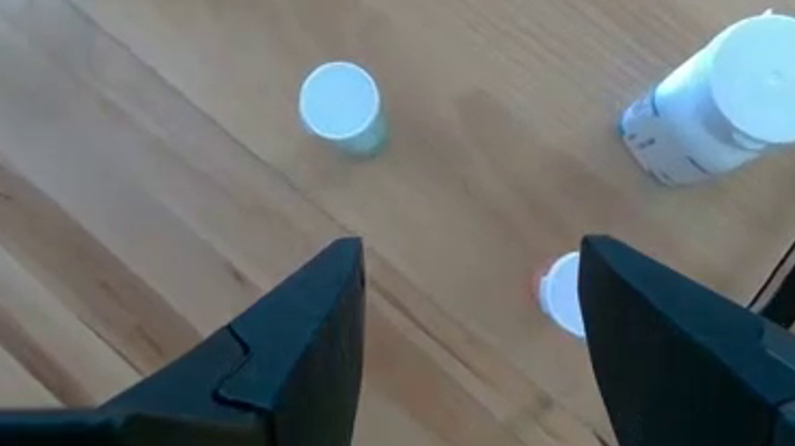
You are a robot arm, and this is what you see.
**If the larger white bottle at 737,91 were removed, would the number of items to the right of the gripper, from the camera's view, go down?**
yes

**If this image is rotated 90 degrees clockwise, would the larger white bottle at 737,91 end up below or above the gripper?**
below

